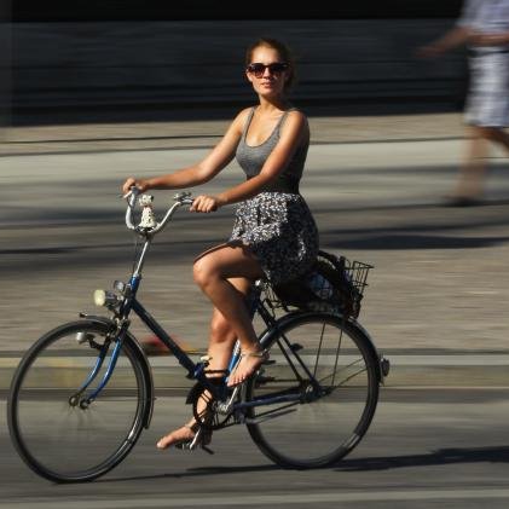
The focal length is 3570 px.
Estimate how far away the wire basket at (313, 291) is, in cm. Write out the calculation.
Opposite edges: (264, 287), (362, 299)
True span ≈ 35.1 cm
Span in the image = √((362 − 264)² + (299 − 287)²) = 99 px
Distance from the camera = focal length × true span / span in the image = 3570 × 35.1 / 99 = 1265.7 cm
